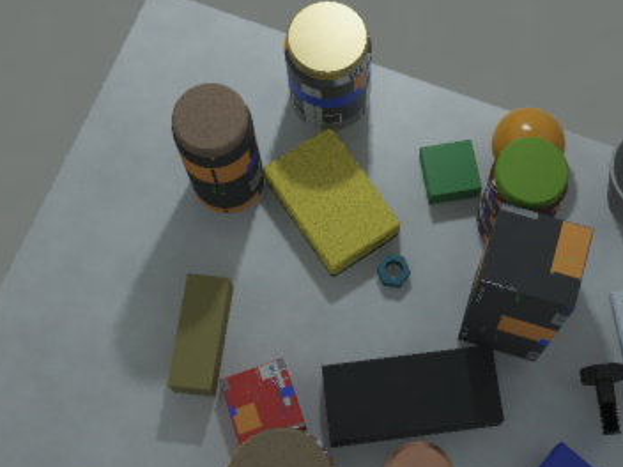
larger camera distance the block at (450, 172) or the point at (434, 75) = point at (434, 75)
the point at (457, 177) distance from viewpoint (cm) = 102.5
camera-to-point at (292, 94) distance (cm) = 103.3
